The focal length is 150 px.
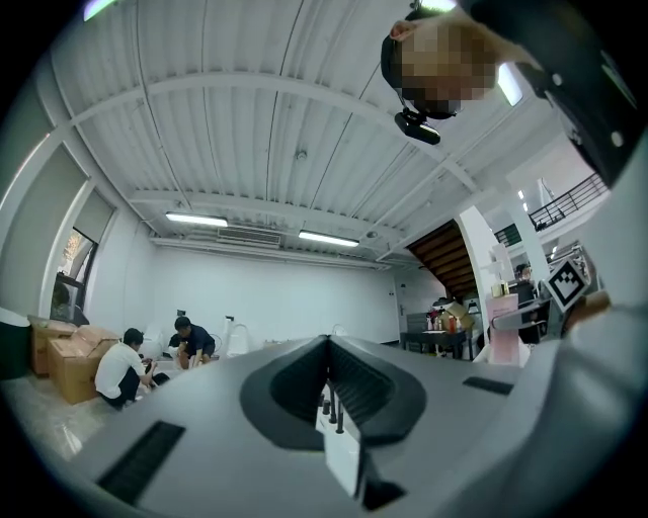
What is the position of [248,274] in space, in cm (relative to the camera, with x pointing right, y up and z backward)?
(-171.4, -32.4, -325.4)

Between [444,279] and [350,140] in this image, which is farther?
[444,279]

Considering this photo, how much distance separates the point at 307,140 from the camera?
1385 millimetres

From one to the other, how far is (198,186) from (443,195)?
384.4 cm

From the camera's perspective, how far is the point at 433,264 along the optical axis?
10.900 ft

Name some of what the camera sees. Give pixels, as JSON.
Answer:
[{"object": "white ribbed ceiling", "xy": [252, 102]}]

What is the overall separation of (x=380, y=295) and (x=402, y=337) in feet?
6.854

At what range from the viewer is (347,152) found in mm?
1528

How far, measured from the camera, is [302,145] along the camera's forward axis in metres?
1.440

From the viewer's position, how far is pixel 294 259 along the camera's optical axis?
3.697 metres

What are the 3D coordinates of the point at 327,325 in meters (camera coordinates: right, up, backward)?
(0.077, -1.545, -3.472)

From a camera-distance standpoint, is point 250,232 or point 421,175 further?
point 250,232

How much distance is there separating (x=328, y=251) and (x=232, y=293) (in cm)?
255.0

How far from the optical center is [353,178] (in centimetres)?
189.2

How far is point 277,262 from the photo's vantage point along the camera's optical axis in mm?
3587

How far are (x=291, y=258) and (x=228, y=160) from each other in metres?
2.330

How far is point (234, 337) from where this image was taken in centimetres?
257.0
